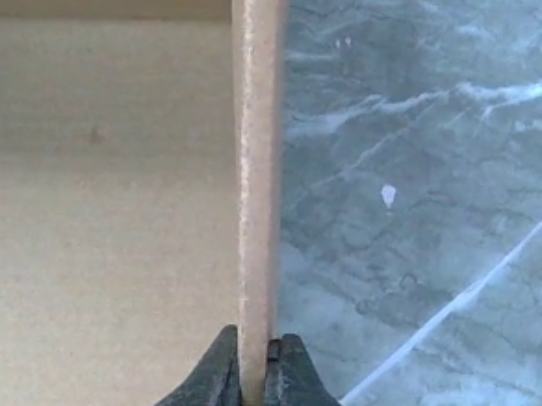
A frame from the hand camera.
Measured from the camera, the spot at <509, 334> is 18.9 centimetres away.
The distance from the camera to the spot at <281, 386> is 10.8 centimetres.
The z-distance from the camera to the spot at <392, 291> is 19.2 centimetres.
The spot at <357, 388> sits 19.0 centimetres from the camera.
